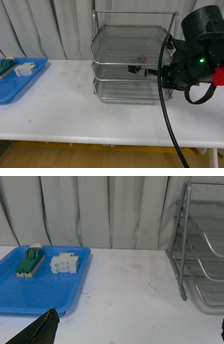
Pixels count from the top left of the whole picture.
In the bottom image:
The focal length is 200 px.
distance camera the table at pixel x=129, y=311 About 48.0 cm
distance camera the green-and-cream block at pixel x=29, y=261 About 62.0 cm
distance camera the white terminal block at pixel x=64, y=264 About 60.4 cm
